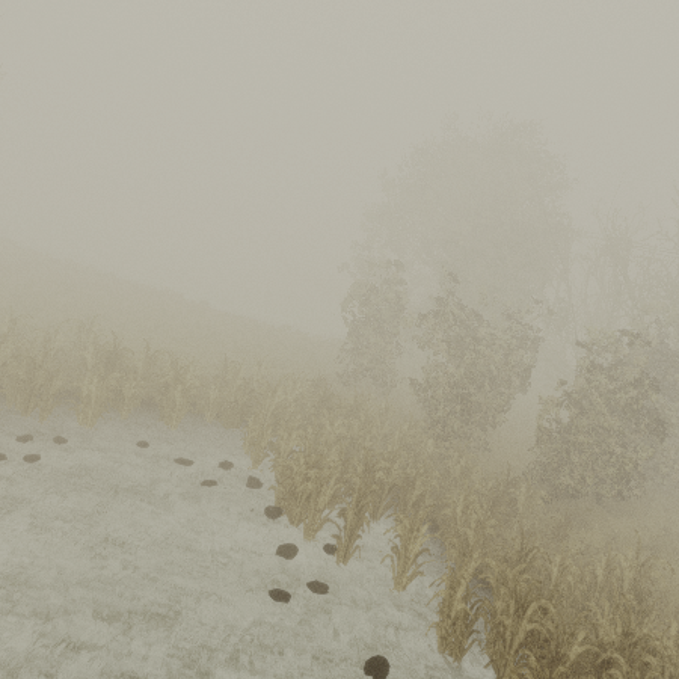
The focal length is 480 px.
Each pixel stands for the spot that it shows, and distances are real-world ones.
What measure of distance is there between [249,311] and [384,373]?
16756mm

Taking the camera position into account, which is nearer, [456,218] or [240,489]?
[240,489]

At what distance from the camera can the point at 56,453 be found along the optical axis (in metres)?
12.2

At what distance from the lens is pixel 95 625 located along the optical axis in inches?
326

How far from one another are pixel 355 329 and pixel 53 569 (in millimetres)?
13795

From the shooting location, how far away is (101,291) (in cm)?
2632

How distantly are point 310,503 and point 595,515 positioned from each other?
31.2 feet

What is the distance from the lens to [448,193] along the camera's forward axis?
31579 millimetres

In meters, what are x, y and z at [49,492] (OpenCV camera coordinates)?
(-5.74, 2.98, 10.87)

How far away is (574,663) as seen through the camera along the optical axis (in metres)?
7.68

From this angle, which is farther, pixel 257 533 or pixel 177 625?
pixel 257 533

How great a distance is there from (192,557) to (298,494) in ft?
7.49

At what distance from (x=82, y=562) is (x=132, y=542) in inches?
35.2

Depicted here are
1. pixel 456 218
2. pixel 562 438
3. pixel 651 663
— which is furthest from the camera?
pixel 456 218

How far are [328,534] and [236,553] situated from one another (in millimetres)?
2195

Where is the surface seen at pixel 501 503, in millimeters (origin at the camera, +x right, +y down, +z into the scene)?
(4157, 4065, 12326)

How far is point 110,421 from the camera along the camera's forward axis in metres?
14.2

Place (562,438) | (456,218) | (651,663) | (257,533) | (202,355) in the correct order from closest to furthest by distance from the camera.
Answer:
1. (651,663)
2. (257,533)
3. (562,438)
4. (202,355)
5. (456,218)

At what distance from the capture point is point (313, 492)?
10791 mm

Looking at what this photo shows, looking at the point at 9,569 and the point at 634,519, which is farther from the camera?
the point at 634,519

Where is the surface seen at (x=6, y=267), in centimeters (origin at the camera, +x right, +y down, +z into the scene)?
(-1674, -386, 2643)

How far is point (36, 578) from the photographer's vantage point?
8.84 m

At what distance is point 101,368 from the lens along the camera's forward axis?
13113 mm
